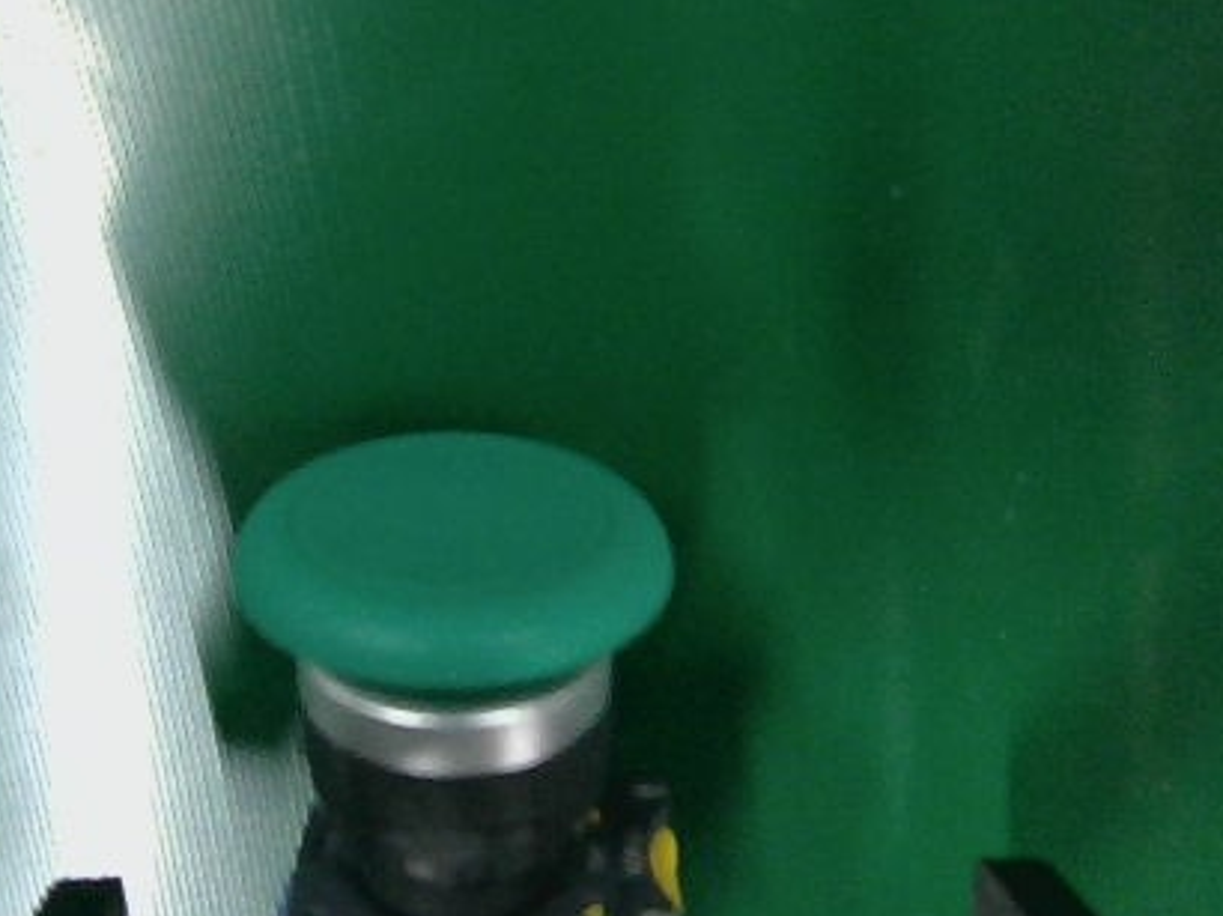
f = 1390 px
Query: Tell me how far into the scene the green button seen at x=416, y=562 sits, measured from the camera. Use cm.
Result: Around 12.1 cm.
